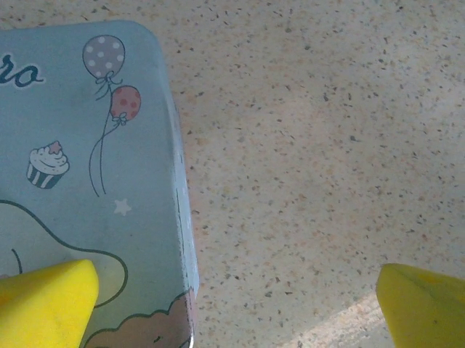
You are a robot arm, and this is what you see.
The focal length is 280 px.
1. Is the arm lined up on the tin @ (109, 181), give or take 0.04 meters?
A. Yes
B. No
B.
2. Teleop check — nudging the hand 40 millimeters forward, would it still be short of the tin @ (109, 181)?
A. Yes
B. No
B.
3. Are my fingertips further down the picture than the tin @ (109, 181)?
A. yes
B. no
A.
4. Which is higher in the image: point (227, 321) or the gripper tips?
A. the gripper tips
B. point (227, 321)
A.
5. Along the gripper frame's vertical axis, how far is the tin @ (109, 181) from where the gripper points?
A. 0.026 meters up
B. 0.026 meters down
A.
